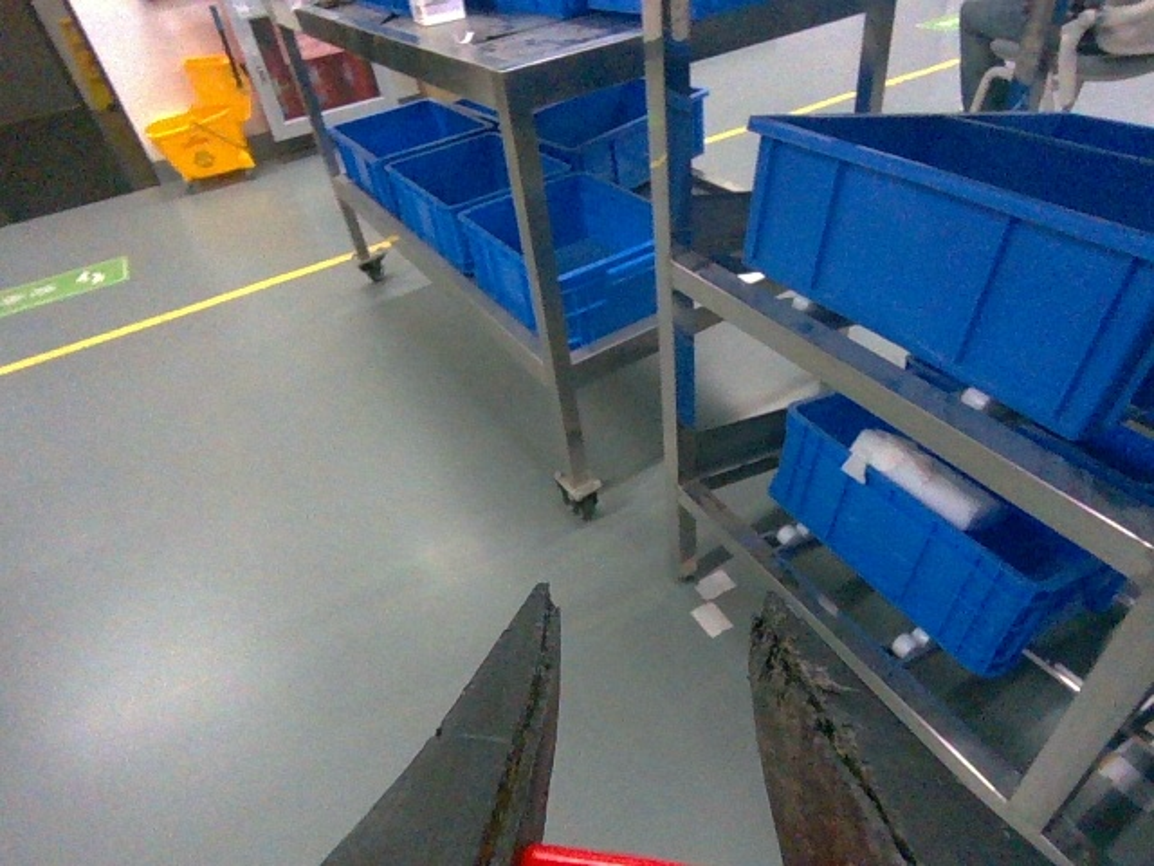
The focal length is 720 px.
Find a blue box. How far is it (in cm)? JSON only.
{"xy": [983, 587], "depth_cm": 86.2}
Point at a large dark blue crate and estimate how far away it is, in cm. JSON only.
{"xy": [992, 248], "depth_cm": 61.1}
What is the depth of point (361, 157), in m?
1.96
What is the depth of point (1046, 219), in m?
0.56
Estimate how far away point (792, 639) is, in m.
0.09
